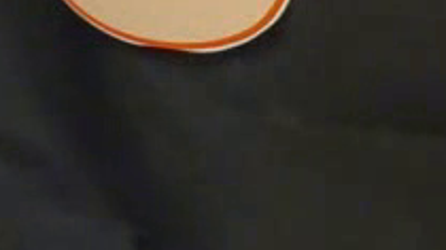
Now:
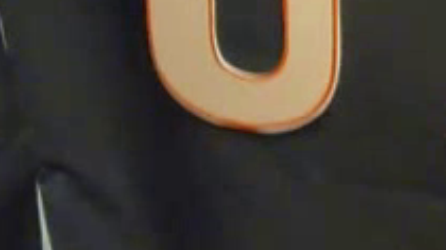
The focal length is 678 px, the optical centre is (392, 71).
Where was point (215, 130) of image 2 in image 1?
[134, 53]
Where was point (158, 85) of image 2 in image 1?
out of view
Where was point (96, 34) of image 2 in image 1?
out of view
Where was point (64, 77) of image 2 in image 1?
out of view
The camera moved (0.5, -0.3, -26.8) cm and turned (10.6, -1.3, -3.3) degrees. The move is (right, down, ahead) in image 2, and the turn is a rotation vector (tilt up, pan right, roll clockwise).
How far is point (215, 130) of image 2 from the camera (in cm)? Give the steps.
Match in image 1: (134, 53)
Lens distortion: too large to triangulate
Estimated depth ≈ 86.7 cm
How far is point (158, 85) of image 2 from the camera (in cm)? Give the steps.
Match in image 1: out of view, so can't triangulate
Estimated depth ≈ 90.7 cm
